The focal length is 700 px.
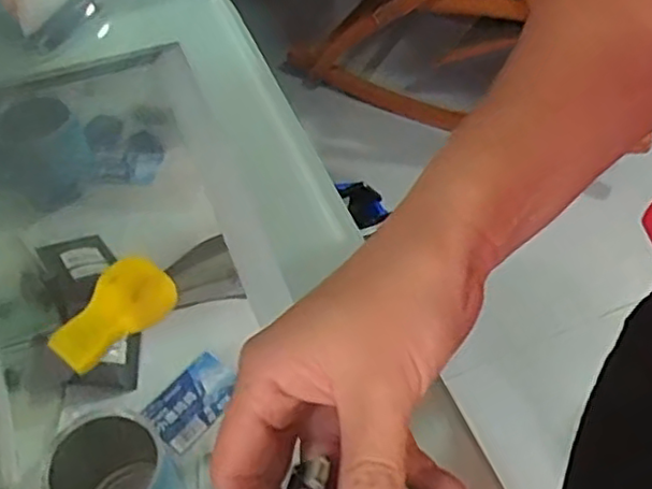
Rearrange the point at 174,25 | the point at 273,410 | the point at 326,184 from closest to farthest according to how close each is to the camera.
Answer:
the point at 273,410 → the point at 174,25 → the point at 326,184

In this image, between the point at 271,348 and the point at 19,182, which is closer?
the point at 271,348

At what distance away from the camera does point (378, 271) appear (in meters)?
0.221

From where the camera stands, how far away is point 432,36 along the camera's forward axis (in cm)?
183.3

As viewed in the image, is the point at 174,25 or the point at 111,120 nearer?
the point at 174,25

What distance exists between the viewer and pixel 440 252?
221 millimetres

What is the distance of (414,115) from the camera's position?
1.777 meters

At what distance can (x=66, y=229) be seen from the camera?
734 millimetres

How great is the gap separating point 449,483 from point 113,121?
2.311 ft

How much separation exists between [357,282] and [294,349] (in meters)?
0.029

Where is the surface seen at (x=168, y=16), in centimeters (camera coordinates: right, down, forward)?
(-11.8, -17.1, 53.0)

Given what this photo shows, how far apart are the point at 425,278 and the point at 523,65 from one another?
0.107m

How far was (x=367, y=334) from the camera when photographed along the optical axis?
0.216 metres

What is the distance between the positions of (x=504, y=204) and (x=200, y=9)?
0.361 meters

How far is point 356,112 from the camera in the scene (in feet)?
5.707

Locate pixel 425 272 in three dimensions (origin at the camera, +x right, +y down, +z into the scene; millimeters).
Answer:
(31, 9, 218)

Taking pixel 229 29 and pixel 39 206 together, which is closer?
pixel 229 29

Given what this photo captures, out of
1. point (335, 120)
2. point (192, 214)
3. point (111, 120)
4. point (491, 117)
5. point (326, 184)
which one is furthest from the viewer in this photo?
point (335, 120)

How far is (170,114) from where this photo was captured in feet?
2.755

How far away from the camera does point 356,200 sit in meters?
1.315

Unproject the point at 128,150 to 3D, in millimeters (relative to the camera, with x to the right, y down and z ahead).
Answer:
(-215, -102, 771)

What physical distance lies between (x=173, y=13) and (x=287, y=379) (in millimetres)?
387

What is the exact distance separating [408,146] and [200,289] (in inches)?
42.55
